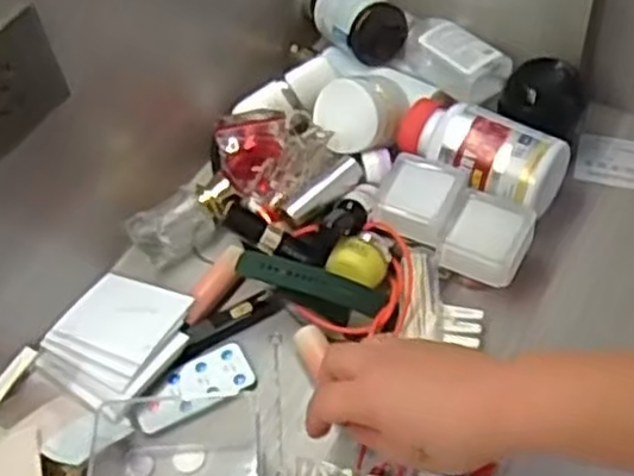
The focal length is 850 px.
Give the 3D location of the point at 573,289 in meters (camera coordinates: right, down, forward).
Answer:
(0.199, 0.040, 0.650)

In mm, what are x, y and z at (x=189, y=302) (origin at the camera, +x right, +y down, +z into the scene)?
(-92, 47, 617)

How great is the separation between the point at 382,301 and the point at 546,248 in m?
0.144

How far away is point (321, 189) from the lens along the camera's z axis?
26.15 inches

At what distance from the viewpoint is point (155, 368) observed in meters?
0.597

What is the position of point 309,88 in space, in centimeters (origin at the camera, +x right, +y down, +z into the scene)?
(-0.6, -12.5, 70.7)

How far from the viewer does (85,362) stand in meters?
0.604

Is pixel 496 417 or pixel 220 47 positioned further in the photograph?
pixel 220 47

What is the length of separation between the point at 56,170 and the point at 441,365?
14.18 inches

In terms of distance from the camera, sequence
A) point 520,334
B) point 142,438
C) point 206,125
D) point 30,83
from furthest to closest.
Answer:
point 206,125 → point 520,334 → point 142,438 → point 30,83

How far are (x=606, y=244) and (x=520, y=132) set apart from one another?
11.5cm

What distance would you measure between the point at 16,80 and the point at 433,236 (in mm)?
306

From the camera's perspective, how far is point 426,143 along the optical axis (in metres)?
0.683

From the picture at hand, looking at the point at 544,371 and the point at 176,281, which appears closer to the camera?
the point at 544,371

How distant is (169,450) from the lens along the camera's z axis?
57.2 cm

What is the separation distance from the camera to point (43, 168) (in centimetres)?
66.0

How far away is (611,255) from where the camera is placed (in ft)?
2.165

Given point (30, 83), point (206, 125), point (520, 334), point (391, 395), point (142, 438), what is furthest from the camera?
point (206, 125)

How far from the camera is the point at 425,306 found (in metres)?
0.614

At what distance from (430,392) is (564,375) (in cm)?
7.3

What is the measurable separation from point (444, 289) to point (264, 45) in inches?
11.76

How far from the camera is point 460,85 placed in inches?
27.50

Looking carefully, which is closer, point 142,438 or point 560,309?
point 142,438
